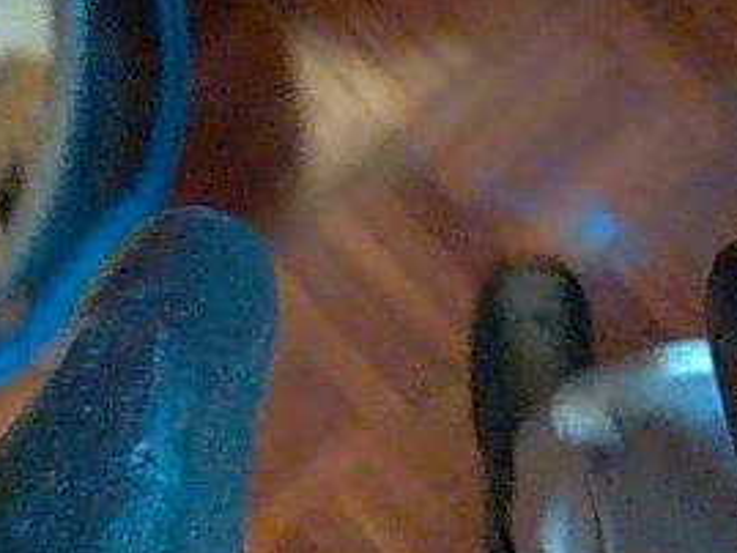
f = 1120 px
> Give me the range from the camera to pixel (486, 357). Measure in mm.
617 millimeters.
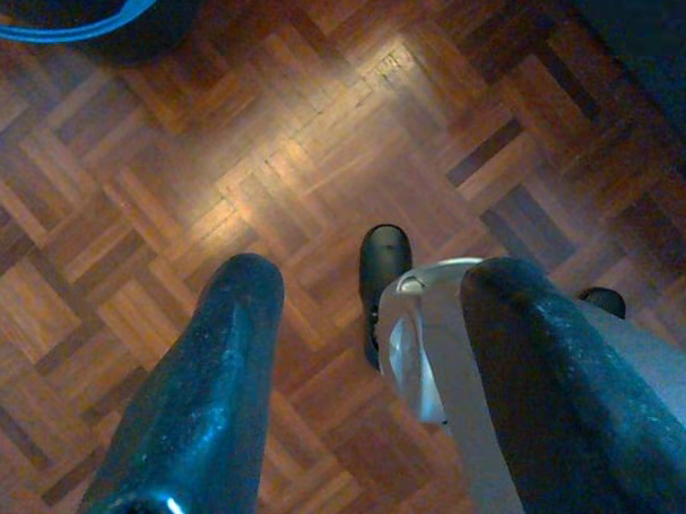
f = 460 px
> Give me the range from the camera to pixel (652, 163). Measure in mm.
626 millimeters.
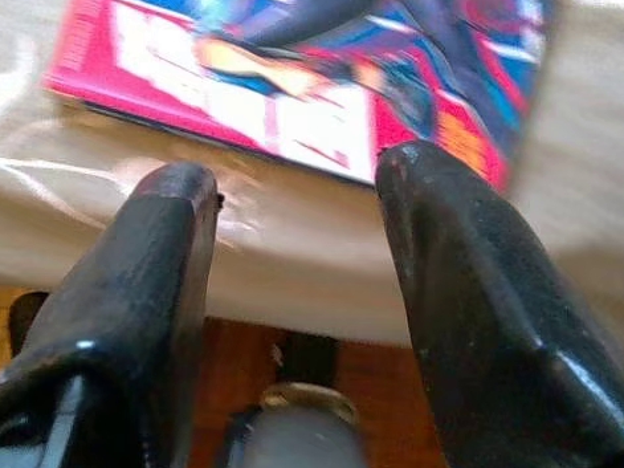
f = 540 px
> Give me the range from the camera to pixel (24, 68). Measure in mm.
229 millimeters.
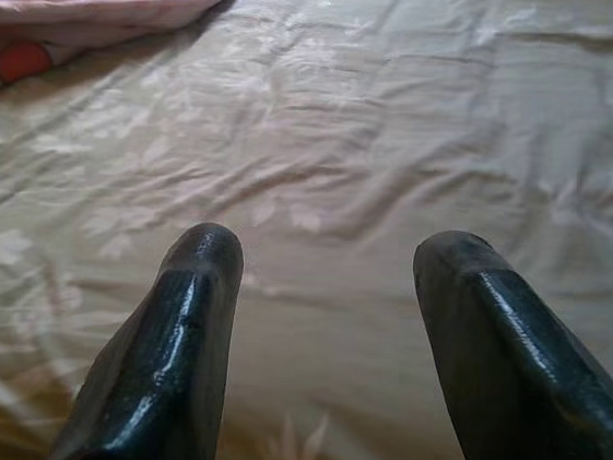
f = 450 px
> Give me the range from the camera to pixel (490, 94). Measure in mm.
545 millimeters.
